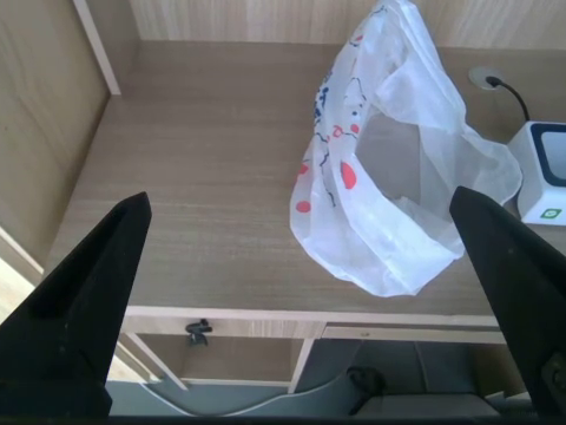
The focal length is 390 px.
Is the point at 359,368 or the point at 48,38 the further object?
the point at 359,368

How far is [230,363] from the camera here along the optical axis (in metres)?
0.918

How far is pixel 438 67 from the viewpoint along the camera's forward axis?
0.508m

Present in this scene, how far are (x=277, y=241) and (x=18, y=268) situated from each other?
28.4cm

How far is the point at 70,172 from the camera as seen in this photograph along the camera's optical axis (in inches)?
19.01

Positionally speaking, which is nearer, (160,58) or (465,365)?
(160,58)

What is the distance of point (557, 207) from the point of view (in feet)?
1.478

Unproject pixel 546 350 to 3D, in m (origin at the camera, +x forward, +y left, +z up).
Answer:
(0.088, -0.057, -0.030)

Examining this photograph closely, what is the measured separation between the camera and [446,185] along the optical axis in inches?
19.06

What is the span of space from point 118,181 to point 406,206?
0.346 m

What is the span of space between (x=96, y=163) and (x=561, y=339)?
1.663 feet

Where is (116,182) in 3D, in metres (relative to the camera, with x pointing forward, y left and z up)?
(0.471, 0.205, 0.036)

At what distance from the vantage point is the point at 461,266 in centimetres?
43.7

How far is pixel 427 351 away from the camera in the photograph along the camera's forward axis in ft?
3.491

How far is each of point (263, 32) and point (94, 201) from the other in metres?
0.381

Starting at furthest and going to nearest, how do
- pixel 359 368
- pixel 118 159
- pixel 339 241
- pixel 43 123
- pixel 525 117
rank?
1. pixel 359 368
2. pixel 525 117
3. pixel 118 159
4. pixel 43 123
5. pixel 339 241

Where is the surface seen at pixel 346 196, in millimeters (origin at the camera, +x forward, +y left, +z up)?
(378, -58, 14)

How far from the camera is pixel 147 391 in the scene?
96.8cm

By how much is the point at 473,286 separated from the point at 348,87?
0.244 metres

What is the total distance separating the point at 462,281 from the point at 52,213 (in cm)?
46.8

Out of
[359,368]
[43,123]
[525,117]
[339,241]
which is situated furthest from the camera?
[359,368]

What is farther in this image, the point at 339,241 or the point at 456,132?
the point at 456,132

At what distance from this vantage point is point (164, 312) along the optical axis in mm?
389
